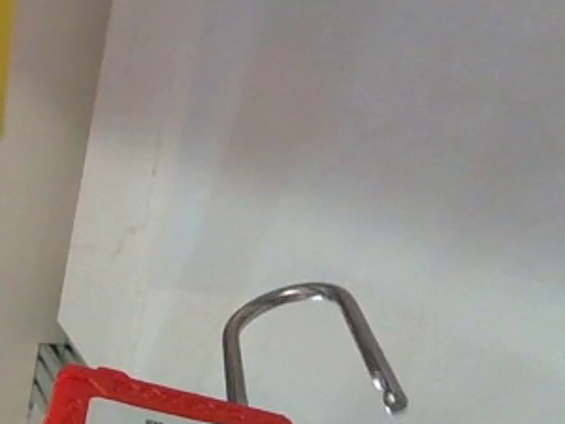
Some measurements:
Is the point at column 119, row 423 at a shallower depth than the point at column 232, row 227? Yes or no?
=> Yes
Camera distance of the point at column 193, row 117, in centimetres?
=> 52.9cm
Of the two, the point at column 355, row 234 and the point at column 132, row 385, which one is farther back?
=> The point at column 355, row 234
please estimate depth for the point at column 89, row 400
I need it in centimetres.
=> 9.8cm
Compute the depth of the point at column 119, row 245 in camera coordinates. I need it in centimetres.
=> 62.6cm
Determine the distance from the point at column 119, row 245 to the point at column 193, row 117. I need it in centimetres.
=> 15.6cm
